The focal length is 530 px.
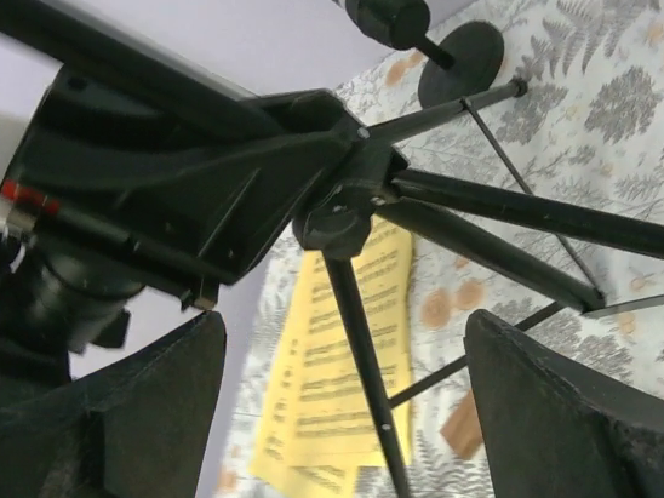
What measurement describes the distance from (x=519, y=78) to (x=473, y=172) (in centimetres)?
10.0

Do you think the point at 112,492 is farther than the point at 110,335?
No

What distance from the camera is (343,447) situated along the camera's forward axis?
52.9 centimetres

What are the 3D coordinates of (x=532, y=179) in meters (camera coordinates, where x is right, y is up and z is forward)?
(0.174, 0.060, 0.449)

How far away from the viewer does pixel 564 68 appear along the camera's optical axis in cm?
45.9

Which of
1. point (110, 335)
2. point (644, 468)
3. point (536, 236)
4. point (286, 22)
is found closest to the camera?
point (644, 468)

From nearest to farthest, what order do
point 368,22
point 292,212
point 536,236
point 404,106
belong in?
point 292,212, point 368,22, point 536,236, point 404,106

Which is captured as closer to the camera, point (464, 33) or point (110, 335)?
point (110, 335)

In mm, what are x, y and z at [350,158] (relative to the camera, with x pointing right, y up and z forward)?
(8, 37, 214)

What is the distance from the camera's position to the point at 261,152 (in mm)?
205

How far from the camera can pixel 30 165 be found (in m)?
0.194

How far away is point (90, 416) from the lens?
77 mm

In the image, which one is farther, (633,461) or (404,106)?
(404,106)

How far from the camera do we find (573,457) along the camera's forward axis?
77 millimetres

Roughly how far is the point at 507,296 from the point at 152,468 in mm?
378

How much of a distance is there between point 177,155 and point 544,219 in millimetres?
148

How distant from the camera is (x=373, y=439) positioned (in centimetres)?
49.5

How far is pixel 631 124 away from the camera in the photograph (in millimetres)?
388

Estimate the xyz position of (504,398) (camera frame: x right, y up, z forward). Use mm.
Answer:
(37, -32, 111)

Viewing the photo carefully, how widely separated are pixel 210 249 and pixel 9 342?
0.125 m

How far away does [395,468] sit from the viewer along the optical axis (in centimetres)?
35.4

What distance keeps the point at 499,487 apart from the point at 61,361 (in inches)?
9.68

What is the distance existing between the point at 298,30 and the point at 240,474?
59.9 cm
